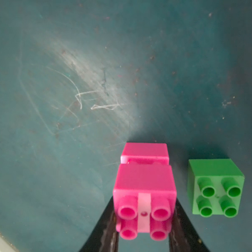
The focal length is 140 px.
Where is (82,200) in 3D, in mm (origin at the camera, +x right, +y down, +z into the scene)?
(-40, 66, 139)

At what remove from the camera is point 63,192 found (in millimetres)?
138

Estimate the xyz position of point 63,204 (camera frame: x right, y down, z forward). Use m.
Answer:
(-0.060, 0.071, 0.143)

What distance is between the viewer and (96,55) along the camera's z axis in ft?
0.32

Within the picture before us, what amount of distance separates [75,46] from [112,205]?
9.9cm

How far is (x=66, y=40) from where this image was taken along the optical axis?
9.6 centimetres

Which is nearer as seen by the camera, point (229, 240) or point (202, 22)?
point (202, 22)

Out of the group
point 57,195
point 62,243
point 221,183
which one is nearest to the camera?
point 221,183

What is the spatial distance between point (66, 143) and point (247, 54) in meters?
0.14

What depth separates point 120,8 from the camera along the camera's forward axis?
8.6 centimetres

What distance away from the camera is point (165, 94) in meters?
0.10

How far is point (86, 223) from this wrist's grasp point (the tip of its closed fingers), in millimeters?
83

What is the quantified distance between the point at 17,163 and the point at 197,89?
0.16 m

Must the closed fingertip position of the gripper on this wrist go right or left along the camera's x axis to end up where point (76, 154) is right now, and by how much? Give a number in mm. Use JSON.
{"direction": "left", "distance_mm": 50}

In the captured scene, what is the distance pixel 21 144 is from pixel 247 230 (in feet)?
0.72

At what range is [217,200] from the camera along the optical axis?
9.5 cm

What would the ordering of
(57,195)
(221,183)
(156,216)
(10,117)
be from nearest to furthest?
(156,216), (221,183), (10,117), (57,195)

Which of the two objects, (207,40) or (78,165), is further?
(78,165)

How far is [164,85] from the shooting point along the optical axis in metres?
0.10

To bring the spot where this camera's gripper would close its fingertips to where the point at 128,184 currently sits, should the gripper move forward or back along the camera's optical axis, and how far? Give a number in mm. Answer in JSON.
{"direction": "back", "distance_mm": 21}

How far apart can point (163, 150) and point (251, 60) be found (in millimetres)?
79

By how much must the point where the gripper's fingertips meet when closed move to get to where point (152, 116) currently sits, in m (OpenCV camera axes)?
(0.012, -0.056, 0.009)

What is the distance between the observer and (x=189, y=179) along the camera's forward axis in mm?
110

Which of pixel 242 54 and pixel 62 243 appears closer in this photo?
pixel 242 54

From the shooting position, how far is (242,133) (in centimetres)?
9.9

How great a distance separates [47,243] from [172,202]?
0.17 m

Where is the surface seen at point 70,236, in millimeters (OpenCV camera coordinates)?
(-58, 110, 157)
